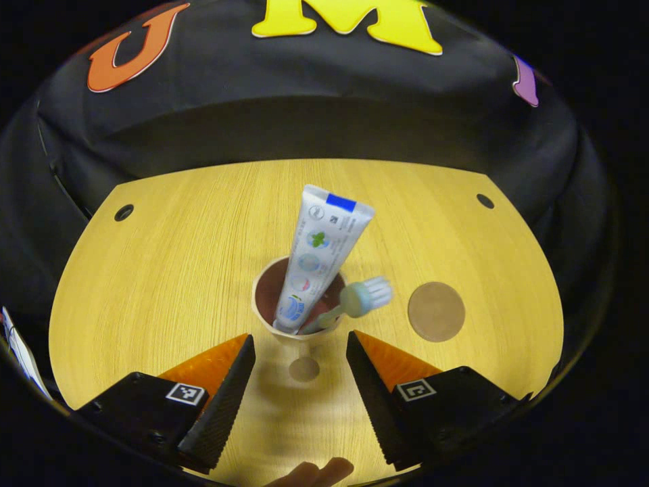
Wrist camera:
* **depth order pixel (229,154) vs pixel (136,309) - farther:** pixel (229,154)
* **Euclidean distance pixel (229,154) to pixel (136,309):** 359 millimetres
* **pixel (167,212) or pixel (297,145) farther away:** pixel (297,145)
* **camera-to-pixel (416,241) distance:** 309 millimetres
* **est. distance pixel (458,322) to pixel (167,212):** 505 millimetres
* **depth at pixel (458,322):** 226 millimetres
